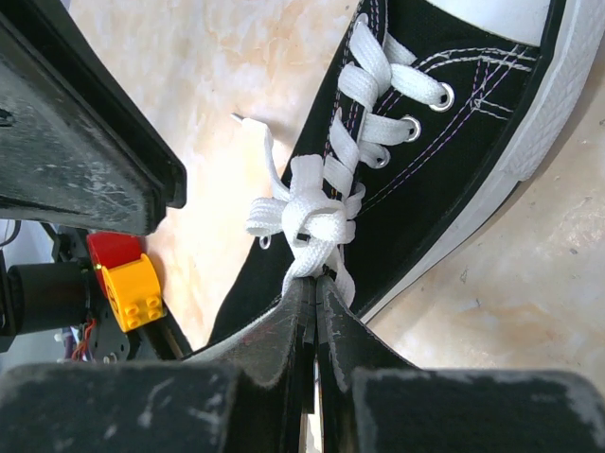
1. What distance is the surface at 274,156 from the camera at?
Around 23.9 centimetres.
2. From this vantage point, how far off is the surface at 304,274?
That's 13.5 centimetres.
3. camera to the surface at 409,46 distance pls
13.8 centimetres, roughly.
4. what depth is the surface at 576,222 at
About 13.4 centimetres.
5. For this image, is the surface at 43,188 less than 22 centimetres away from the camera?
yes
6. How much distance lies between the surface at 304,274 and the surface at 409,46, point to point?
Best guess: 8.6 centimetres.
